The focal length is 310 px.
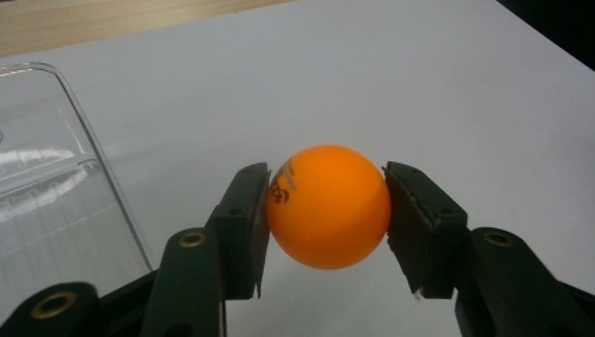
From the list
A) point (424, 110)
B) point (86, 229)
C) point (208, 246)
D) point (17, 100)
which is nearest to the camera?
point (208, 246)

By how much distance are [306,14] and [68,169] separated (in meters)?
0.27

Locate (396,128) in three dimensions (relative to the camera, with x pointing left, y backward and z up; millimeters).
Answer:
(-89, -274, 36)

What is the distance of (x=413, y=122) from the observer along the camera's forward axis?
0.930ft

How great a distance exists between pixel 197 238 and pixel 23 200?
0.18m

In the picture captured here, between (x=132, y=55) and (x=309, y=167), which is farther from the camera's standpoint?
(x=132, y=55)

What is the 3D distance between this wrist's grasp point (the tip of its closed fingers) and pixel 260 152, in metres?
0.12

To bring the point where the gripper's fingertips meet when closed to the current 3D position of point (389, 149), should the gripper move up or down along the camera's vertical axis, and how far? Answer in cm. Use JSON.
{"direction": "up", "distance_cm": 2.4}

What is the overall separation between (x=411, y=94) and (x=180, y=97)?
21.7 centimetres

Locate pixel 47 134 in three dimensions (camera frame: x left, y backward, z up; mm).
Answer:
(166, -200, 23)

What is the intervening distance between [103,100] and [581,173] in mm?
434

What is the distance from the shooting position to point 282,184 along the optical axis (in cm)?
7.7

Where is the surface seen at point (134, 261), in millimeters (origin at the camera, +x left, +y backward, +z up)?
(94, -173, -53)

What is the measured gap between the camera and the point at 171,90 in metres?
0.24

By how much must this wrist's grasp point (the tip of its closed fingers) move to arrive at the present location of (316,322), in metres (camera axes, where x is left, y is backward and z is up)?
(-0.001, -0.064, -0.082)

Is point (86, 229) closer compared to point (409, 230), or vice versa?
point (409, 230)

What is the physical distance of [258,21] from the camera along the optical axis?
0.31 metres

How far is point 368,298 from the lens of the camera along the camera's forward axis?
19.1cm

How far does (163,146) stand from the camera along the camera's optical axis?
214mm

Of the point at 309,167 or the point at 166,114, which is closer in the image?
the point at 309,167

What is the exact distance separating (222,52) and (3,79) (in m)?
0.16

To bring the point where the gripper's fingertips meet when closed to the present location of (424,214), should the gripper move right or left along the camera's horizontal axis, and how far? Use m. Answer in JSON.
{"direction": "right", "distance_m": 0.020}

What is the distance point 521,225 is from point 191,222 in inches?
10.14

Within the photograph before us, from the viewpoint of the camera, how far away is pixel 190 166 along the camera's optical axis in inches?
8.33

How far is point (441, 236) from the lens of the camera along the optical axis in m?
0.07

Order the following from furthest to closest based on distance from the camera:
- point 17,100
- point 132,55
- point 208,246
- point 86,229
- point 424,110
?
point 424,110 → point 132,55 → point 17,100 → point 86,229 → point 208,246

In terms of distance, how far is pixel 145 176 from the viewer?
7.89 inches
